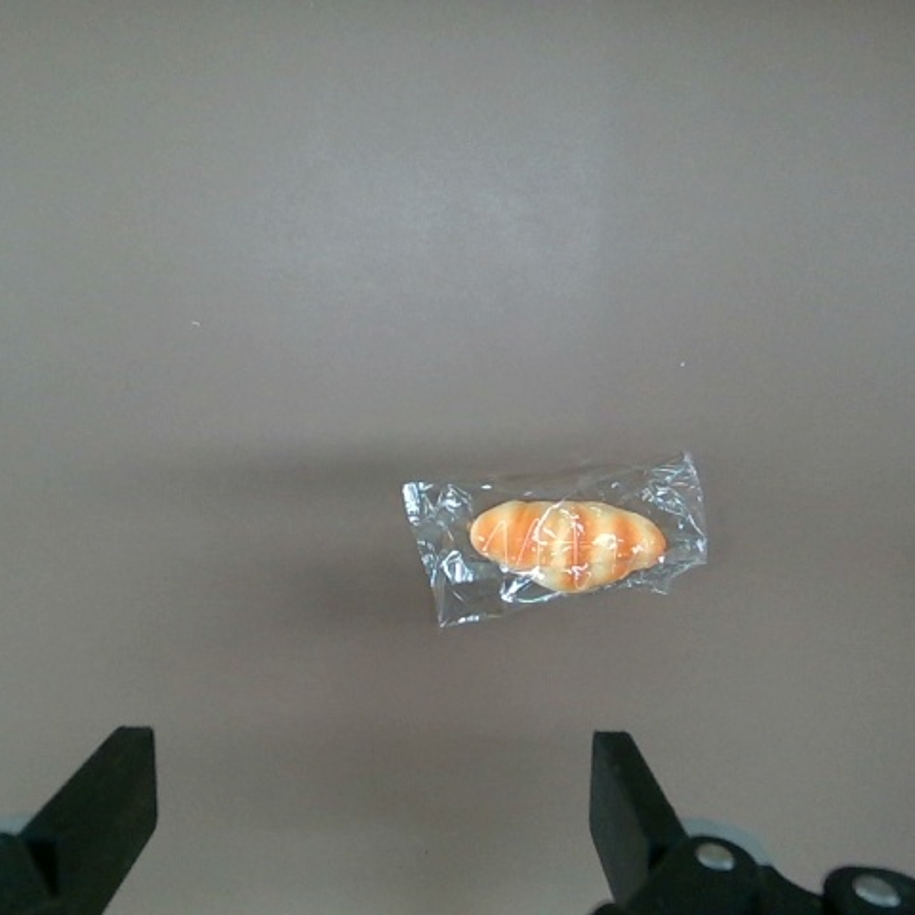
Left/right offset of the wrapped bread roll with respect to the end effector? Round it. right by 4 inches
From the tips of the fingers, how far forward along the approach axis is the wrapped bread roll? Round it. 13 inches
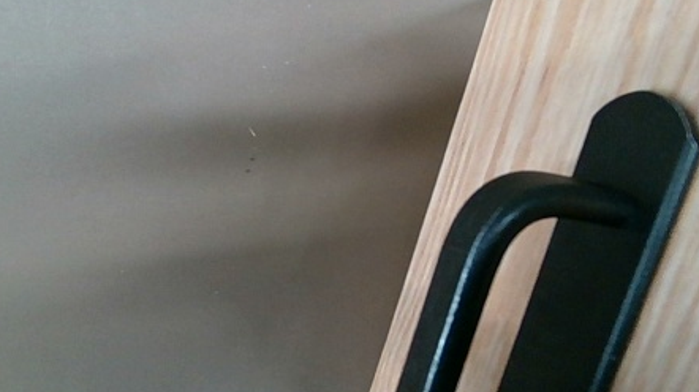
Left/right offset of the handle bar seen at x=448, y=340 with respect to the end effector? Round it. right by 2 inches
